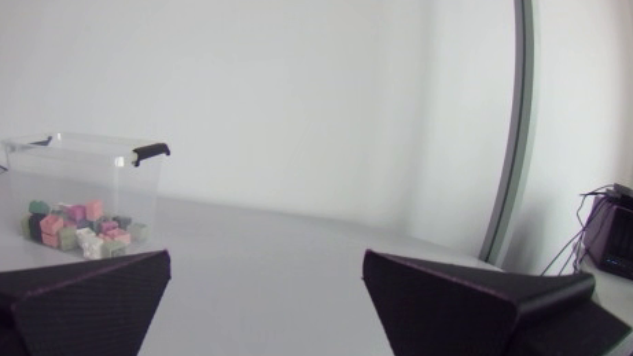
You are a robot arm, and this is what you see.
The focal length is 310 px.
Q: which one is more distant the container @ column 78, row 173 or pixel column 125, row 35
A: pixel column 125, row 35
Q: Taking depth into account, what's the distance between the container @ column 78, row 173 and pixel column 28, row 35 in cm? Roughly is fine. Number only.
A: 80
Q: Check which of pixel column 339, row 308 and pixel column 356, row 81 is farther from the camera.
A: pixel column 356, row 81
Q: If you measured from the camera, how much farther would pixel column 142, row 83 be than pixel column 192, row 230 in cm? Roughly is fine. Number only.
A: 11
Q: depth of pixel column 28, row 35
(Unit: cm) Roughly is fine. Number only.
A: 60
Q: How far back from the lens is pixel column 445, row 121 in cm? Roughly is fine. Number only.
A: 83
Q: distance from pixel column 142, row 83 to pixel column 339, row 308 in cm? Roughly is fine. Number only.
A: 72
